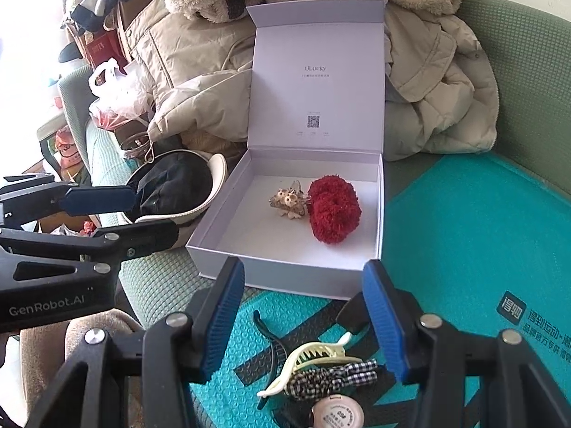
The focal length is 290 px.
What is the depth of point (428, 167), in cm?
49.1
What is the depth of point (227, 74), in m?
0.454
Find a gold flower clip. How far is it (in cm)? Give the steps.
Position in the image: (288, 201)
Edges: (282, 188), (296, 218)
Span in the image = √((296 − 282)² + (218 − 188)²) = 33 px
True span ≈ 4.9 cm
Depth = focal length × true span ÷ span in the image = 290 × 4.9 ÷ 33 = 43.1 cm
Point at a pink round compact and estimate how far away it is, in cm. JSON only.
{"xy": [342, 419], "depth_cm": 19.3}
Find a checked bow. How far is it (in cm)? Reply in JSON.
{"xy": [337, 378], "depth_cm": 22.5}
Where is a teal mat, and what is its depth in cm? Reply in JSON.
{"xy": [515, 239], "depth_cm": 34.5}
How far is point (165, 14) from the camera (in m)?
0.470
